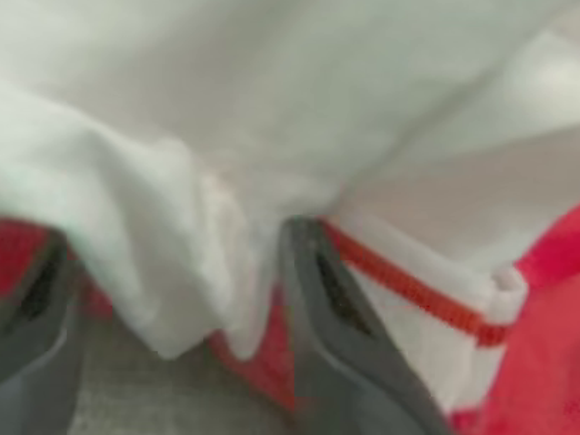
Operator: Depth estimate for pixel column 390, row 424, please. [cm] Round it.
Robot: About 8 centimeters.
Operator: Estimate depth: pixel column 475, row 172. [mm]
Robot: About 89 millimeters.
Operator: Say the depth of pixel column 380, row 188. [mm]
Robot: About 95 millimeters.
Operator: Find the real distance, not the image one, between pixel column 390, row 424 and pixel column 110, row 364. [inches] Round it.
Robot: About 2 inches.
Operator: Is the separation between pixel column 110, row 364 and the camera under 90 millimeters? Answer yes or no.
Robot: No.
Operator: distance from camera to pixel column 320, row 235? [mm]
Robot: About 99 millimeters.
